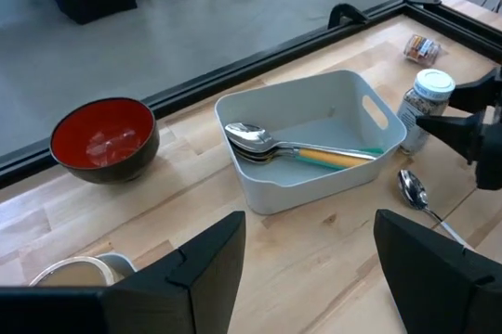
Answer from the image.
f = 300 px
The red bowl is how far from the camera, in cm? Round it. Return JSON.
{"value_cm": 37}
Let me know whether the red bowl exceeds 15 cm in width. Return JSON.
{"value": false}
